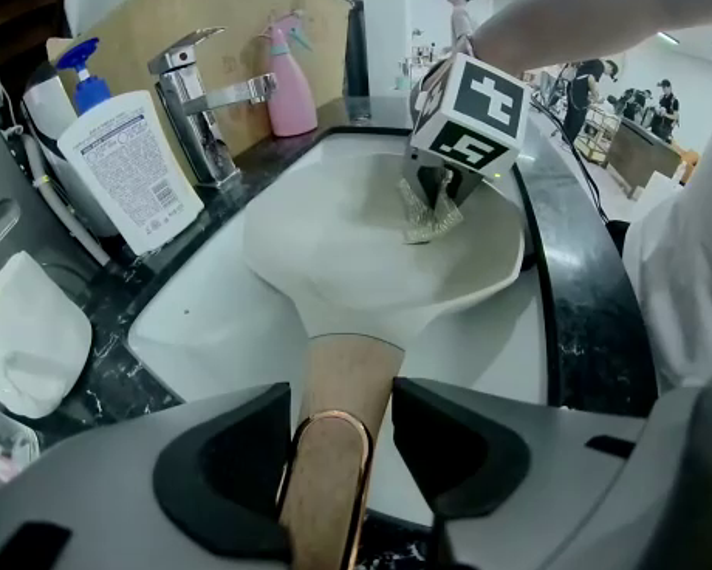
Question: I need the actual distance from the faucet located at <200, 96> to the sink located at <200, 319>, not the on-screen one. Give it in mm. Format: JSON
Answer: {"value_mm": 223}

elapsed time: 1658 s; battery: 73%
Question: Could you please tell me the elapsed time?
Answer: 1658 s

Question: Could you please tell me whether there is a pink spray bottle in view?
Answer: Yes, there is a pink spray bottle.

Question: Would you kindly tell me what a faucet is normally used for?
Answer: It is normally used to turn a flow of water on and off.

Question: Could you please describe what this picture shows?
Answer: A gripper holds a pale pan by its wooden-look handle over a white sink, while a second tool with a black-and-white marker cube holds a scrubber against the pan, with bottles and a tap nearby and people in the background.

